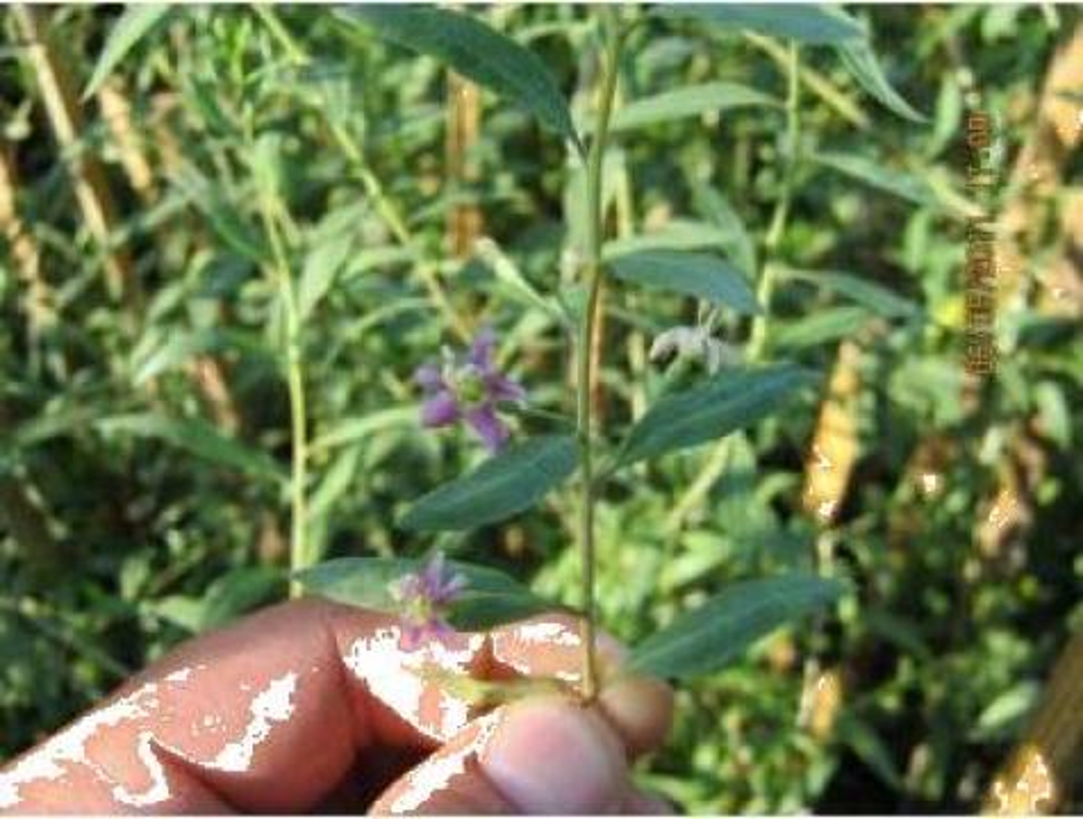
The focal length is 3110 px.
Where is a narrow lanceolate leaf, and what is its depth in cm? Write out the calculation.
Location: (390, 572)
Edges: (296, 574), (558, 606)
Size in the image = √((558 − 296)² + (606 − 574)²) = 264 px
Actual size ≈ 3.5 cm
Distance from the camera = focal length × actual size / size in the image = 3110 × 3.5 / 264 = 41.2 cm
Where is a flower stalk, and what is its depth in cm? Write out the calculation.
Location: (590, 358)
Edges: (585, 699), (608, 30)
Size in the image = √((608 − 585)² + (699 − 30)²) = 669 px
Actual size ≈ 8.3 cm
Distance from the camera = focal length × actual size / size in the image = 3110 × 8.3 / 669 = 38.6 cm
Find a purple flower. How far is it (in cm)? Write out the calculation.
Location: (469, 392)
Edges: (444, 349), (506, 440)
Size in the image = √((506 − 444)² + (440 − 349)²) = 110 px
Actual size ≈ 1.5 cm
Distance from the camera = focal length × actual size / size in the image = 3110 × 1.5 / 110 = 42.4 cm
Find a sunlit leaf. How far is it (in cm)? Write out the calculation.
Location: (731, 624)
Edges: (631, 669), (836, 581)
Size in the image = √((836 − 631)² + (669 − 581)²) = 223 px
Actual size ≈ 2.9 cm
Distance from the camera = focal length × actual size / size in the image = 3110 × 2.9 / 223 = 40.4 cm
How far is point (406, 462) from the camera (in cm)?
60.9
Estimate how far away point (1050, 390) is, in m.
0.60
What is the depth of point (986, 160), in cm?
57.2
